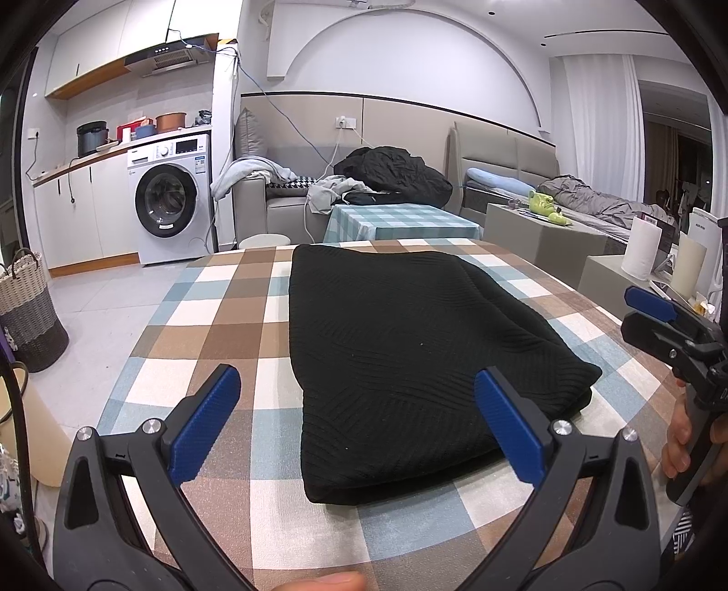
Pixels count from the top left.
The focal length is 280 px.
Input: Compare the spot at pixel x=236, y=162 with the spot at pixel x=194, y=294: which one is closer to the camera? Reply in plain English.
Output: The spot at pixel x=194, y=294 sits closer.
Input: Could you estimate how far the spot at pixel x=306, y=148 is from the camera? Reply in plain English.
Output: 2.15 metres.
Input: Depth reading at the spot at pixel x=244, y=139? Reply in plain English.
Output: I'd say 1.74 metres.
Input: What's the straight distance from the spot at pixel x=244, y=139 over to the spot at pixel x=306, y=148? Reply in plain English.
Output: About 0.58 metres.
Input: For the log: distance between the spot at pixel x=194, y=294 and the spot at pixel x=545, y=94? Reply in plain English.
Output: It's about 4.17 metres.
